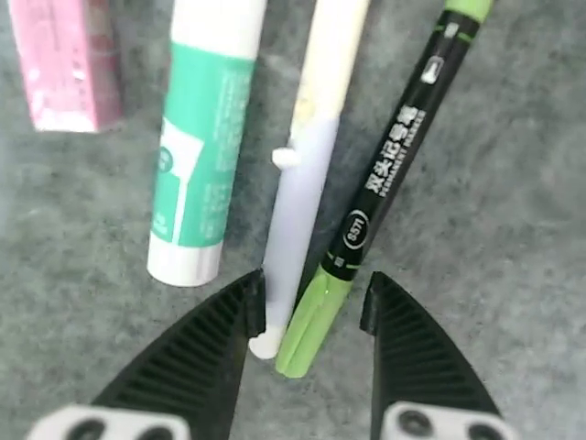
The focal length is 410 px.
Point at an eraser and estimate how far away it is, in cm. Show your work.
Pixel: (63, 60)
Endpoints: (21, 71), (117, 55)
Size in the image = sqrt((117 - 21)^2 + (71 - 55)^2) = 97 px
Physical size ≈ 2.3 cm
Depth = focal length * physical size / size in the image = 410 * 2.3 / 97 = 9.7 cm
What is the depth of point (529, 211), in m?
0.131
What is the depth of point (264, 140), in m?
0.119
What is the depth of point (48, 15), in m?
0.092
